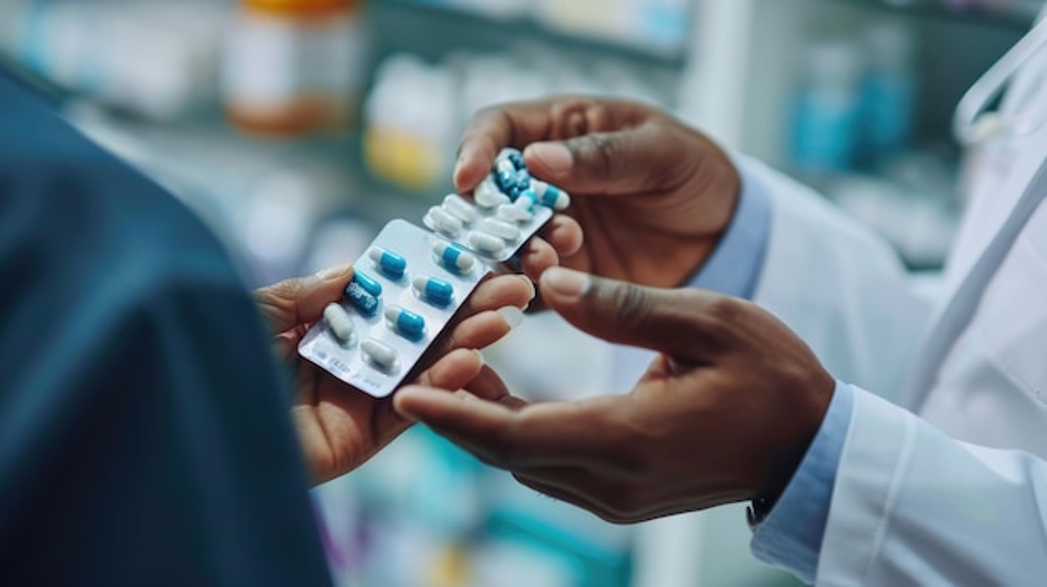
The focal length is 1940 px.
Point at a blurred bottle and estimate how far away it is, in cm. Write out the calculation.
Location: (887, 92)
Edge pixels: (877, 163), (893, 24)
Size in pixels = √((893 − 877)² + (163 − 24)²) = 140 px
Actual size ≈ 14.1 cm
Depth = focal length × actual size / size in pixels = 1940 × 14.1 / 140 = 195.4 cm
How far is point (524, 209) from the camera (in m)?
1.25
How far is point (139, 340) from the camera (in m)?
0.83
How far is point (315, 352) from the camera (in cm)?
116.4
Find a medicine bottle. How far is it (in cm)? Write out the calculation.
Location: (827, 111)
Edge pixels: (818, 179), (837, 40)
Size in pixels = √((837 − 818)² + (179 − 40)²) = 140 px
Actual size ≈ 13.9 cm
Depth = focal length × actual size / size in pixels = 1940 × 13.9 / 140 = 192.6 cm
